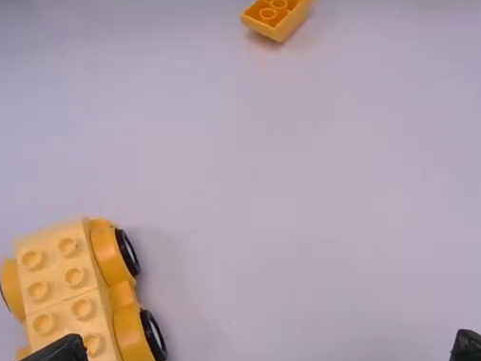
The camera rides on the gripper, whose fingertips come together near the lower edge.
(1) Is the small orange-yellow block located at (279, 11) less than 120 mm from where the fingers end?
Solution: No.
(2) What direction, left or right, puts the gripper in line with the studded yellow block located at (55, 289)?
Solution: left
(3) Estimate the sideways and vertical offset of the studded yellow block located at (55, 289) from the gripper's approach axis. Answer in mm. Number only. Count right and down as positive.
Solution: -96, 29
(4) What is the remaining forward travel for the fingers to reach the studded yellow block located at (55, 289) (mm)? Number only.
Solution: 65
